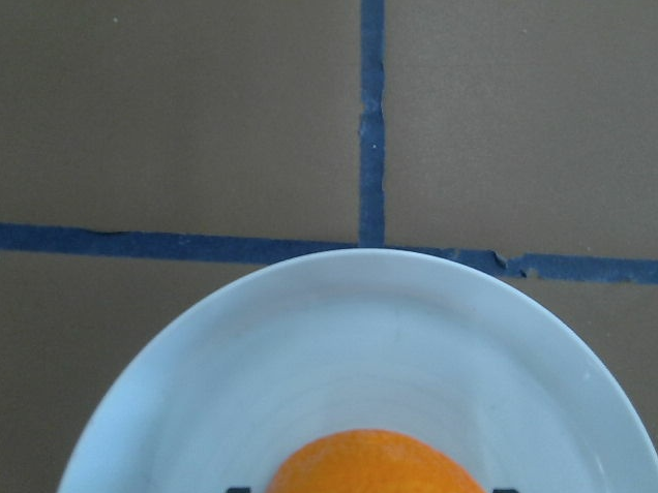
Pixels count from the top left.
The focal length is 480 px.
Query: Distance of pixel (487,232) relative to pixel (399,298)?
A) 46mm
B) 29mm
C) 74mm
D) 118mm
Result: A
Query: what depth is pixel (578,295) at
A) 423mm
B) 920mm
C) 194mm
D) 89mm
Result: C
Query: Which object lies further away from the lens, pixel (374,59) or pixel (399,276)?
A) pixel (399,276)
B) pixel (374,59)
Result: B
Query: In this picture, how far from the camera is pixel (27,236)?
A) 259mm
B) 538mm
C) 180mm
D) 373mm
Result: C
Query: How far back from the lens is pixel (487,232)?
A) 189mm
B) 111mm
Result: A
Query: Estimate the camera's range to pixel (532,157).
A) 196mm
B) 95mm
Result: A
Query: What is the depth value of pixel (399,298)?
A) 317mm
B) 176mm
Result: B
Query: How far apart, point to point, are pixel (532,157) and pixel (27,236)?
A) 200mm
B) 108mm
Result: A
